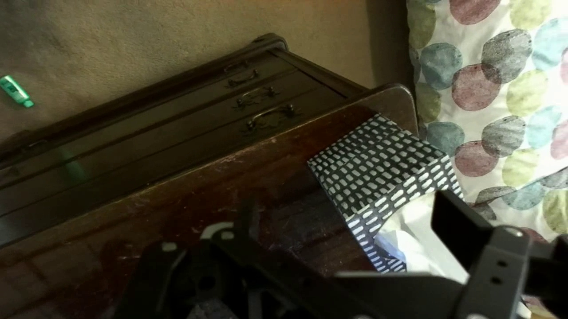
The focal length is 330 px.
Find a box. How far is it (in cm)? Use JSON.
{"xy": [376, 163], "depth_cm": 33.4}
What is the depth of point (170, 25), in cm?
103.4
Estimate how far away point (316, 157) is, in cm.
41.2
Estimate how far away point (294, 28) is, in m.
1.148
